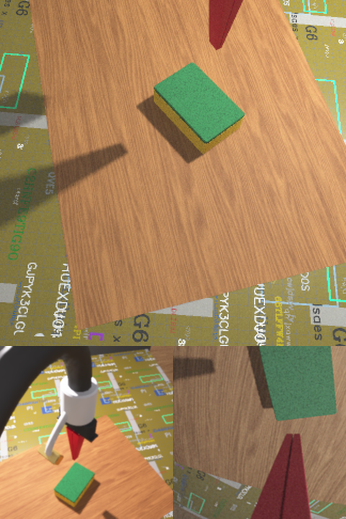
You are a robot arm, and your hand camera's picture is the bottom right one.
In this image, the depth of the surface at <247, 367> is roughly 224 mm.
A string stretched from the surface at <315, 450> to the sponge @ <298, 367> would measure 141 mm.
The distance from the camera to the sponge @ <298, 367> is 176 mm.
